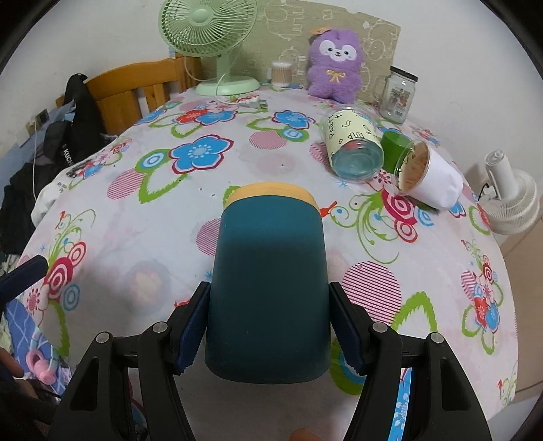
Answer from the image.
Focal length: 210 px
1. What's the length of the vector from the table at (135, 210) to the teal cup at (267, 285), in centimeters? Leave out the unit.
17.6
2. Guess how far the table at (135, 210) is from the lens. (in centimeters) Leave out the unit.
18.7
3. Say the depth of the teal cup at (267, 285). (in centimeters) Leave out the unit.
9.2
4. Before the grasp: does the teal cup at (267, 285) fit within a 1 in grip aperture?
No
